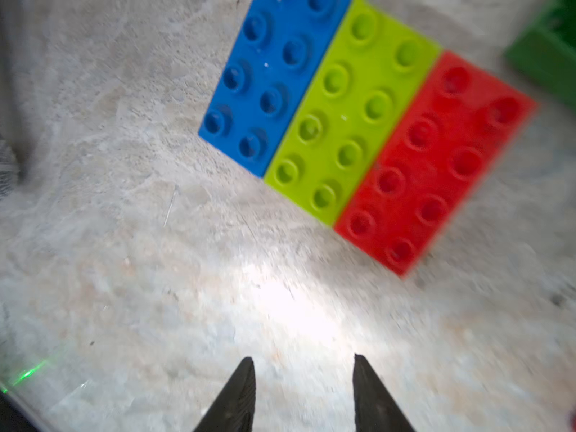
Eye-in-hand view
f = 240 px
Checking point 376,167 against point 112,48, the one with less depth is point 376,167.
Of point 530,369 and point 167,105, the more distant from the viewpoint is point 167,105.
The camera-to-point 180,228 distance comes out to sixteen centimetres.
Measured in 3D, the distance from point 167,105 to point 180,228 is seven centimetres.
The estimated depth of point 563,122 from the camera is ten centimetres.
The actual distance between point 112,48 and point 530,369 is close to twenty-eight centimetres.
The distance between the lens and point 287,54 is nine centimetres.
